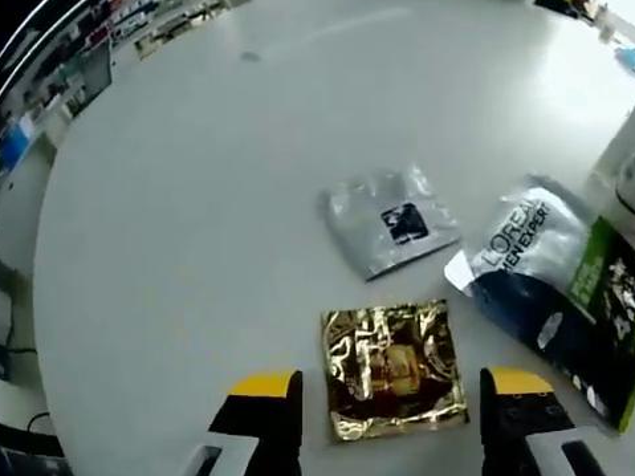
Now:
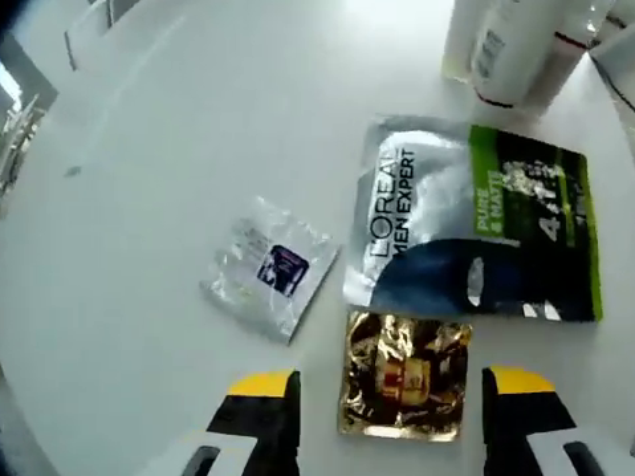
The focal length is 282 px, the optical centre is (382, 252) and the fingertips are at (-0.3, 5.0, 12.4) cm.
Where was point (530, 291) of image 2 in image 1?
[585, 368]
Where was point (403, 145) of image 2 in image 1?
[544, 200]
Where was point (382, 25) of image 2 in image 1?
[563, 111]
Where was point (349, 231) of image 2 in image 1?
[474, 231]
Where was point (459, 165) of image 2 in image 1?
[577, 237]
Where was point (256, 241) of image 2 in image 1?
[396, 192]
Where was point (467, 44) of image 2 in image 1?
[621, 154]
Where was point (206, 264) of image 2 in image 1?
[337, 180]
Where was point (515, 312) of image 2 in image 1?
[565, 374]
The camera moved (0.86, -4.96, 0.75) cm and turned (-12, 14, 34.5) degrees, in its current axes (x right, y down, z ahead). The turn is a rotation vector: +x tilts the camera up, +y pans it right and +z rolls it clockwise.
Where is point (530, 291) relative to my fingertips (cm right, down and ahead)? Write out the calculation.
Match in image 1: (585, 368)
Lens distortion: too large to triangulate
Estimated depth ≈ 13.9 cm
Right of the camera ≈ 8.2 cm
Down from the camera ≈ 2.1 cm
From the fingertips = (right, down, depth) − fingertips = (8.2, 2.1, 13.9) − (-0.3, 5.0, 12.4) = (8.5, -2.9, 1.5) cm
Would the fingertips close on that exact spot? no
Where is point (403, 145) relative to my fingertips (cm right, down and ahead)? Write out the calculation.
Match in image 1: (544, 200)
Lens distortion: too large to triangulate
Estimated depth ≈ 15.9 cm
Right of the camera ≈ 1.3 cm
Down from the camera ≈ -6.4 cm
From the fingertips = (right, down, depth) − fingertips = (1.3, -6.4, 15.9) − (-0.3, 5.0, 12.4) = (1.6, -11.4, 3.5) cm
Would the fingertips close on that exact spot? no
